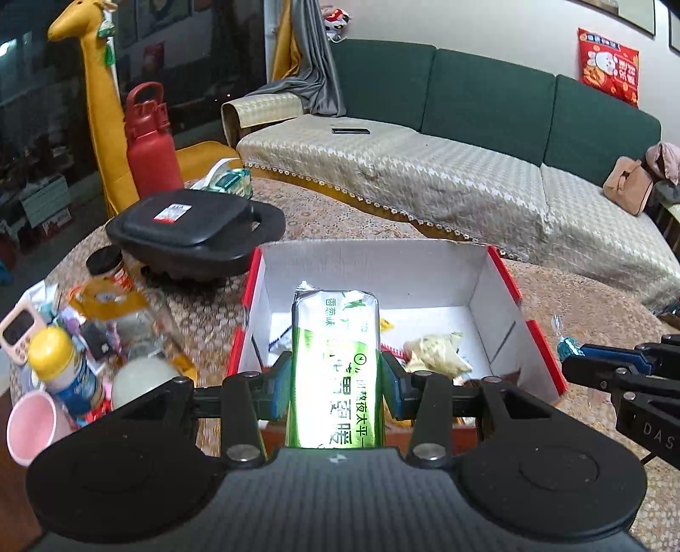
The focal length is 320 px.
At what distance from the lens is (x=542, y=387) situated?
23.5 cm

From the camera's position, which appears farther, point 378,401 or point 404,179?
point 404,179

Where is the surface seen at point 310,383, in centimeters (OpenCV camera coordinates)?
(-1.1, 4.3, 13.2)

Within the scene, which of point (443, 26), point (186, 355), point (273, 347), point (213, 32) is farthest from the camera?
point (213, 32)

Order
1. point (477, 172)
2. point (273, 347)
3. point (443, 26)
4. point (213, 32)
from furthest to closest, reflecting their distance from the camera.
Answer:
point (213, 32)
point (443, 26)
point (477, 172)
point (273, 347)

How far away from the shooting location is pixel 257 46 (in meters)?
1.480

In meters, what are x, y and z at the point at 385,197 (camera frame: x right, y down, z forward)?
(0.172, -0.301, 1.089)

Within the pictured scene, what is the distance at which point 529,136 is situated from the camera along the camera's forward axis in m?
1.166

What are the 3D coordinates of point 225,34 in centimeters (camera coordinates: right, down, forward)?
(-69.3, -156.0, 144.9)

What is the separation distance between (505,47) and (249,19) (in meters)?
1.472

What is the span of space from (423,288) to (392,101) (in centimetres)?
139.6

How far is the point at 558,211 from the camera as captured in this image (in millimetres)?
819

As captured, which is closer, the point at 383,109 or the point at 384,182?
the point at 384,182

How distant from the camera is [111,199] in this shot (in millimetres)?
897

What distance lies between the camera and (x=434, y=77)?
1.271 m

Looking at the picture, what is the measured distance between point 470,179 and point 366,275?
2.443 feet

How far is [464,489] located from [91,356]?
0.464 m

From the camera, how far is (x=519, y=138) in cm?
119.5

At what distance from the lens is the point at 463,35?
1.159 metres

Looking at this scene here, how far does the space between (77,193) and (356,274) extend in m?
2.464

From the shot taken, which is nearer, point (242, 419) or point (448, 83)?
point (242, 419)

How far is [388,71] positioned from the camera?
4.448 ft

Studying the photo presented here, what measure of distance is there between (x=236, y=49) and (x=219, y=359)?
200.6 centimetres
